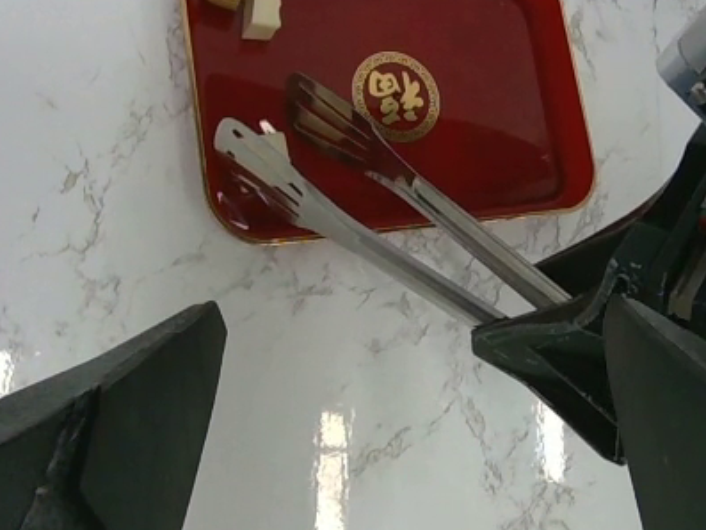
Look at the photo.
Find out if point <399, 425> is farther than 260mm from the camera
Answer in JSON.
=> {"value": true}
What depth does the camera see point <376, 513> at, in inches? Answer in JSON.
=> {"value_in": 14.6}
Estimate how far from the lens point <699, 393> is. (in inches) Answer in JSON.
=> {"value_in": 3.7}
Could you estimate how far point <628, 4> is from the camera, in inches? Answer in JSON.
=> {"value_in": 18.9}
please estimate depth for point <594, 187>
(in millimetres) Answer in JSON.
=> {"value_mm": 446}
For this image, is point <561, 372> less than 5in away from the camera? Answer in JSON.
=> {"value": false}
